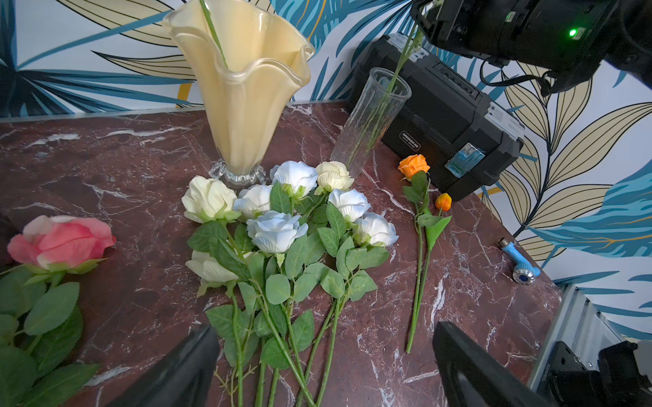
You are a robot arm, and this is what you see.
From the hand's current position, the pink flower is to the left.
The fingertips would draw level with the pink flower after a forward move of 13.3 cm.
